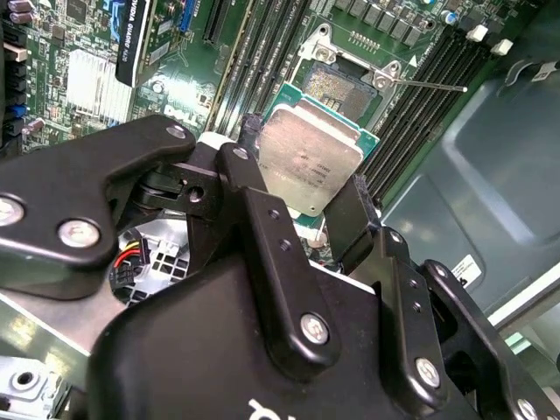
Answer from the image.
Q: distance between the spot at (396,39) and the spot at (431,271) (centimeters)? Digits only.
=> 17.6
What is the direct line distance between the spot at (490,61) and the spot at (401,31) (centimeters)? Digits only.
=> 6.9
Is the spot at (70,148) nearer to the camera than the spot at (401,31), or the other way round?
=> spot at (70,148)
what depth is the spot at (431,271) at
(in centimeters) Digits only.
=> 12.2
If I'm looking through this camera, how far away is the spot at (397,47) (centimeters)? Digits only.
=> 23.4
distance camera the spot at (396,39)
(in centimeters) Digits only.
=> 23.1
